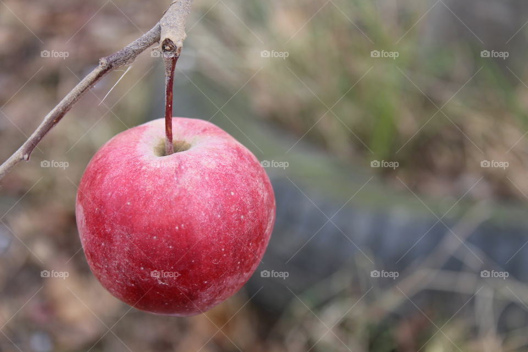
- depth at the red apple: 27.7 centimetres
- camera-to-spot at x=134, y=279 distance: 29.0 centimetres
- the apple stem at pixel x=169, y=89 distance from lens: 27.0 centimetres
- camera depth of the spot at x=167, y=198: 27.7 centimetres
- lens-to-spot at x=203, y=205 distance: 27.9 centimetres
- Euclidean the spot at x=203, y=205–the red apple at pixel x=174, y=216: 1.1 centimetres
